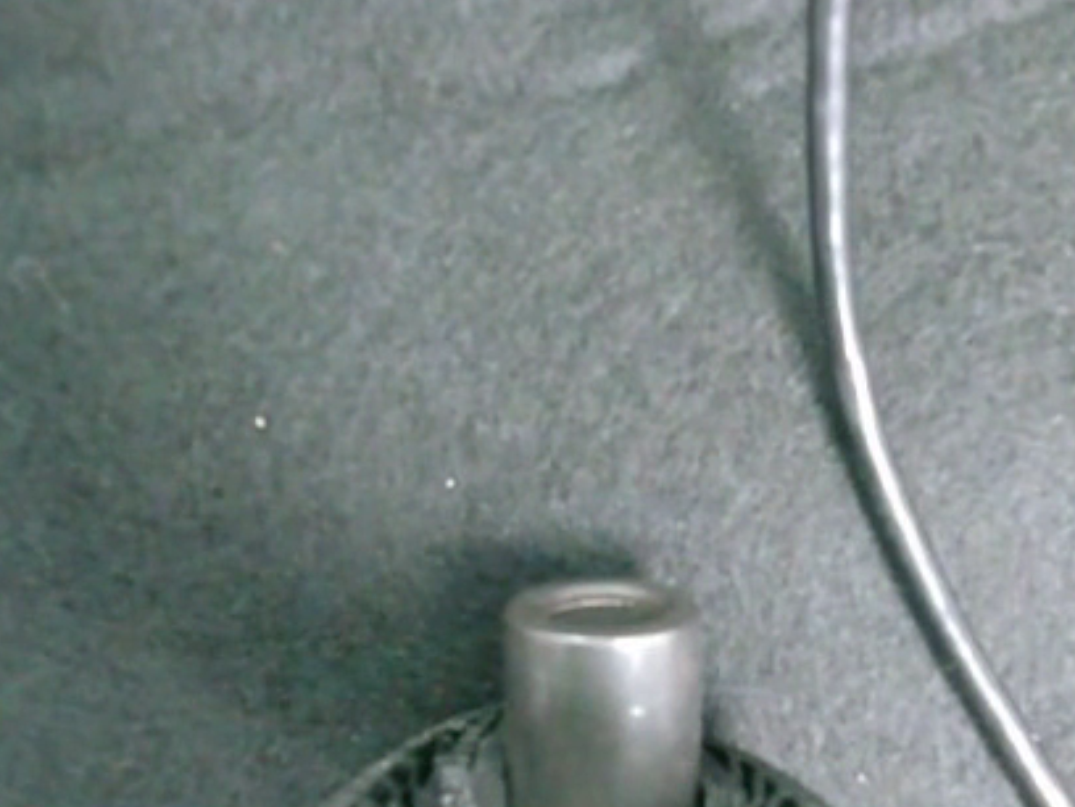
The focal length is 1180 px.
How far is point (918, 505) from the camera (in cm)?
12.4
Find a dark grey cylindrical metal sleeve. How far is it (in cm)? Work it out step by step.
Position in the image: (602, 781)
Endpoints: (509, 785), (699, 785)
Span in the image = 699 - 509 = 190 px
Physical span ≈ 1.8 cm
Depth = focal length × physical span / span in the image = 1180 × 1.8 / 190 = 11.2 cm
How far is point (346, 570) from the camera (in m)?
0.126
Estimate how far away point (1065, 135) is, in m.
0.120
